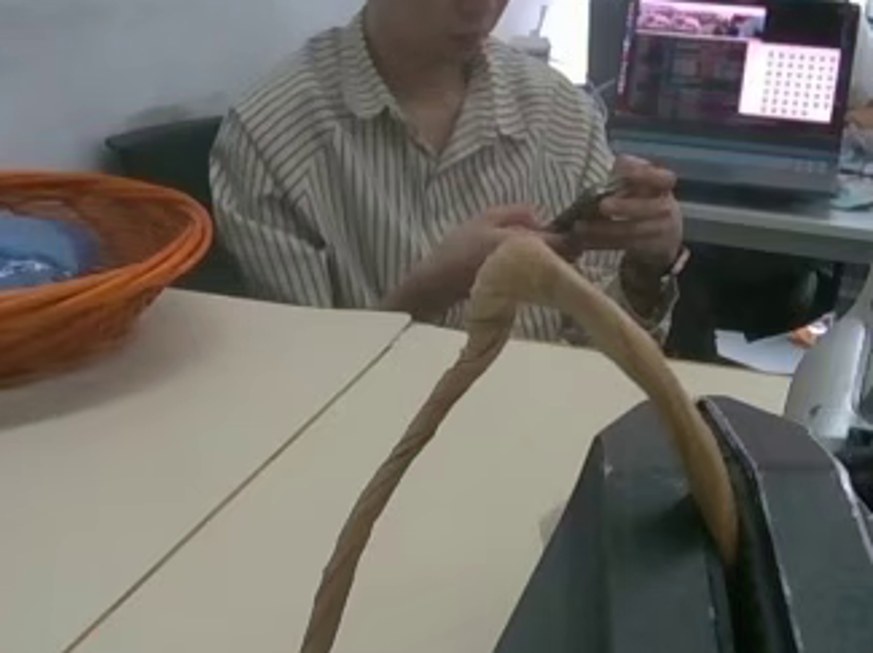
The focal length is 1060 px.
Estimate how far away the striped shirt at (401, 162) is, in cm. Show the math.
Real size ≈ 21.7 cm
Endpoints: (335, 30), (440, 239)
Size in pixels = √((440 − 335)² + (239 − 30)²) = 234 px
Depth = focal length × real size ÷ size in pixels = 1060 × 21.7 ÷ 234 = 98.3 cm
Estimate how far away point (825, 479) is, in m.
0.076
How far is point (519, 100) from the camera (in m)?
1.030
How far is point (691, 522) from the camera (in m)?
0.072
